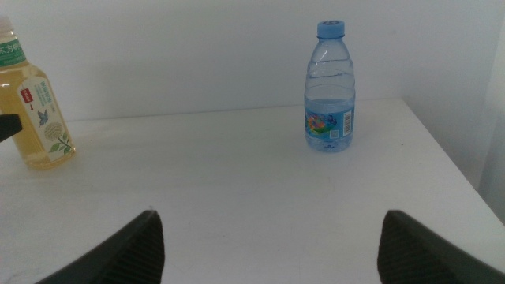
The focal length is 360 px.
Prompt: Do you need to move left to be aligned with the blue cap @ [330, 28]? Format: JSON
Response: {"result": false}

Prompt: For alignment with the bottle @ [330, 93], is a left correction of the hand required? Format: JSON
Response: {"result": false}

Prompt: Given the gripper's current pointing direction, how far ahead of the fingertips is the blue cap @ [330, 28], in cm? A rough figure will do. Format: JSON
Response: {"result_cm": 35}

Prompt: how far up or down should you move the gripper, in its own frame, to line up on the blue cap @ [330, 28], in cm? A rough figure will do. Format: JSON Count up as positive.
Response: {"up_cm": 5}

